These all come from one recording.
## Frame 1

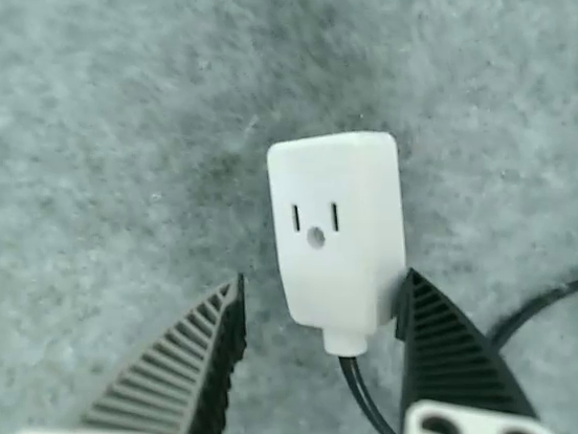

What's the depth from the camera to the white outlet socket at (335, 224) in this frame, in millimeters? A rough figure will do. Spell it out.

one hundred sixteen millimetres

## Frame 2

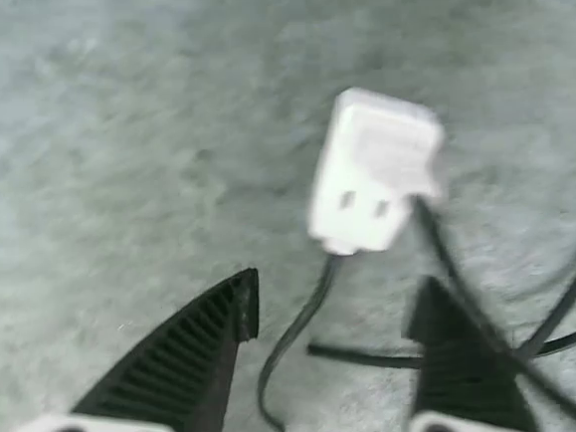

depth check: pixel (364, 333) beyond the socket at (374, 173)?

yep

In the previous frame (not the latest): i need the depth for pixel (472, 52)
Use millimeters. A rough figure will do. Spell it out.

one hundred forty millimetres

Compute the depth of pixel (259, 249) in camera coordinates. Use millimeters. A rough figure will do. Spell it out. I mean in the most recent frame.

one hundred eighty-one millimetres

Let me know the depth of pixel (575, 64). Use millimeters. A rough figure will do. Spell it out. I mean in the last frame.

one hundred thirty-eight millimetres

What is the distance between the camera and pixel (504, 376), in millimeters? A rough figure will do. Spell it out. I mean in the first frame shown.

eighty-six millimetres

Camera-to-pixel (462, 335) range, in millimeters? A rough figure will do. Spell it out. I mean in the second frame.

one hundred one millimetres

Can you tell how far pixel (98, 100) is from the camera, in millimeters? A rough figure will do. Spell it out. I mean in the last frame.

one hundred fifty-four millimetres

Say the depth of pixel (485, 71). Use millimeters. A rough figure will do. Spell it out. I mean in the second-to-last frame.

one hundred forty millimetres

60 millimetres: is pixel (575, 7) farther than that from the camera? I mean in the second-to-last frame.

yep

